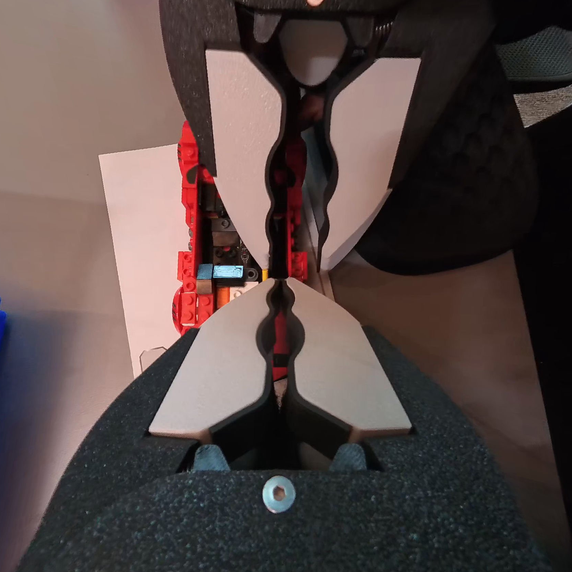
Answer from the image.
I'm trying to figure out how much farther back the surface at (223,175) is than the surface at (110,556). Any idea? In cm, please.
=> Around 7.7 cm.
In this photo, does the surface at (242,256) lie less than 40 cm from the point the shot was taken from? (Y/N)
=> Y.
how far away is the surface at (101,227) from the camera in this shot
In cm, please.
=> Around 17.3 cm.
Depth to the surface at (23,488), please. In cm, please.
=> Around 14.1 cm.
